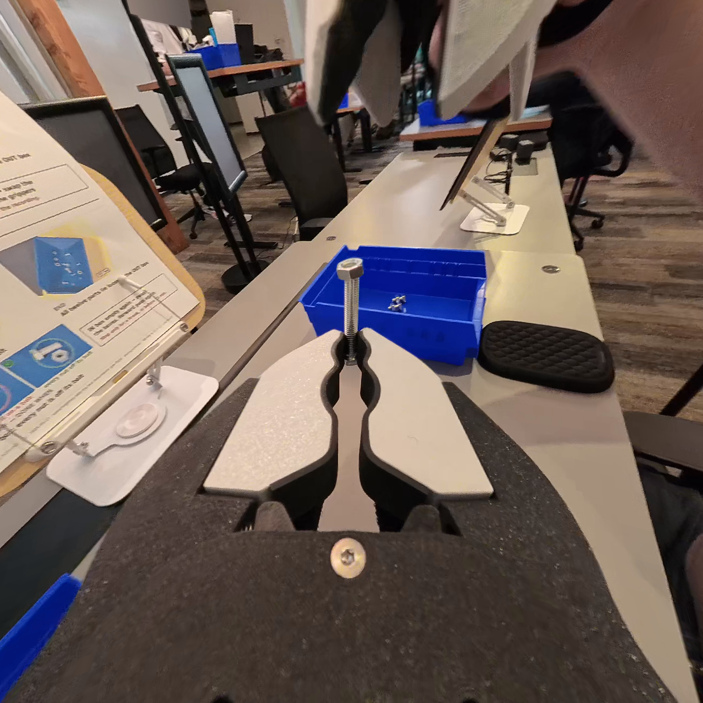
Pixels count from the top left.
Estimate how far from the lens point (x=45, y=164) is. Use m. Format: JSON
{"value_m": 0.327}
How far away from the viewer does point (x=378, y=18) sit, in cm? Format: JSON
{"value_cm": 9.7}
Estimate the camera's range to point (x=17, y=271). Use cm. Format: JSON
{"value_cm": 29.9}
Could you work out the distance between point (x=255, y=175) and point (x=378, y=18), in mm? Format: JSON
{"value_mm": 5505}
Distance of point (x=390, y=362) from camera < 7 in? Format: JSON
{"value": true}
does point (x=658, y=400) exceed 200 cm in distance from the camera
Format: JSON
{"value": false}
